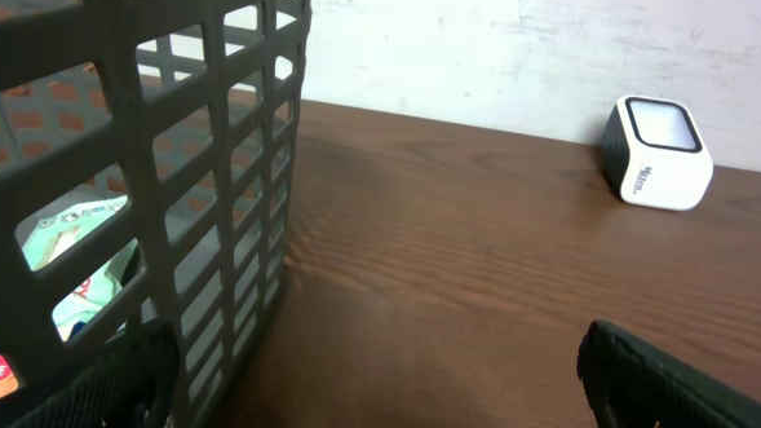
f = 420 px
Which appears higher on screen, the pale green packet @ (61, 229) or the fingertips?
the pale green packet @ (61, 229)

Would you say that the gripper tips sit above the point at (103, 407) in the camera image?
yes

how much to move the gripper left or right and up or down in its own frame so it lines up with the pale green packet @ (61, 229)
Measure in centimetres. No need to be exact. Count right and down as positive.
(-21, 7)

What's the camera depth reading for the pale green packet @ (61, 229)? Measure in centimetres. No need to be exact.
28

